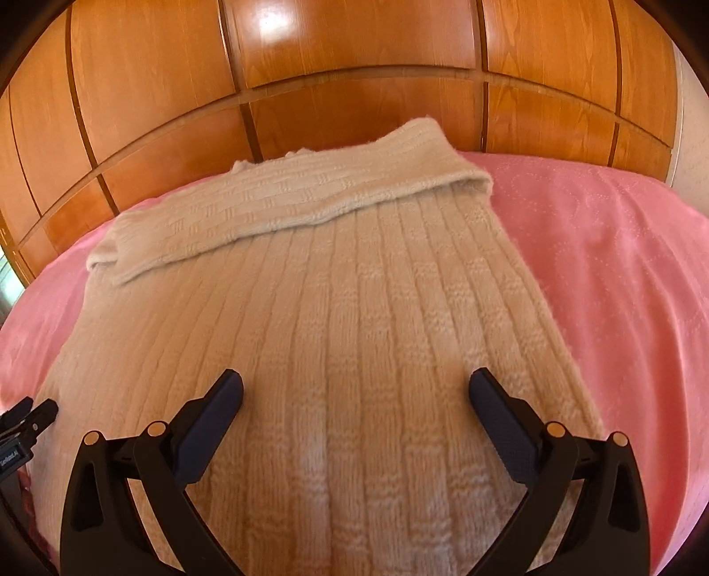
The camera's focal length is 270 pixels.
Query: For this image, determine the depth of the spot at (341, 496). Tell me briefly.
Result: 77 mm, roughly.
Query: Please tell me the depth of the sleeve at (284, 204) as seen from the camera. Tell me briefly.
Result: Maybe 214 mm.
Query: Give me the depth of the bed at (355, 67). Answer in a sentence.
Result: It's roughly 306 mm from the lens.
